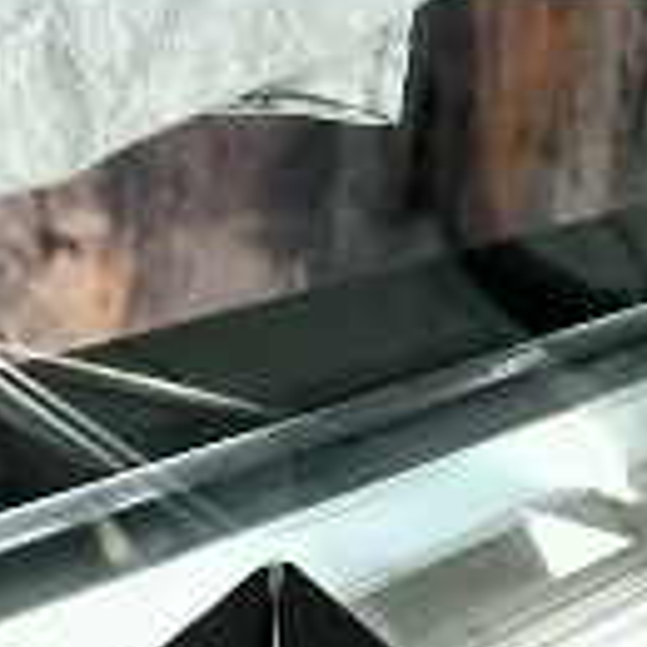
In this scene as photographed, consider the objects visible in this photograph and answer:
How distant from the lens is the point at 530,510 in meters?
0.464

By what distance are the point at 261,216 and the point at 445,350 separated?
0.337ft

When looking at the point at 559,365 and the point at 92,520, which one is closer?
the point at 92,520

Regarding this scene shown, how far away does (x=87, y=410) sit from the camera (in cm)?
35.0

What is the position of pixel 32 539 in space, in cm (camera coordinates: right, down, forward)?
(-8.6, 6.4, 34.7)

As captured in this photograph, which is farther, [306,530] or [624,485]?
[624,485]

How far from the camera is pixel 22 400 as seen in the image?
33.6 cm

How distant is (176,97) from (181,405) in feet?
0.318

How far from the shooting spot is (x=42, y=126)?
11.90 inches

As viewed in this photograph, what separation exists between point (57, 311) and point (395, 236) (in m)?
0.121

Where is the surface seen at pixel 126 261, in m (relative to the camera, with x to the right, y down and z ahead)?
(-0.056, -0.018, 0.343)

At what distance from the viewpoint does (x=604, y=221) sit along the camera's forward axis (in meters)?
0.463

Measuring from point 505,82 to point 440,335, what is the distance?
89 mm

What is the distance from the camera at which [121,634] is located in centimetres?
35.7

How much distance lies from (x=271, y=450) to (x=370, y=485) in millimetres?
40

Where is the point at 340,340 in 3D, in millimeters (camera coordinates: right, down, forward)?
(6, 6, 402)

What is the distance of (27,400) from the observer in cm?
33.7

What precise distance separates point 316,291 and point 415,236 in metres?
0.042

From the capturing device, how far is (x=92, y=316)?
34.1 cm

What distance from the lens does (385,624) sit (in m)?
0.434

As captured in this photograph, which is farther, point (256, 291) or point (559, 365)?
point (559, 365)
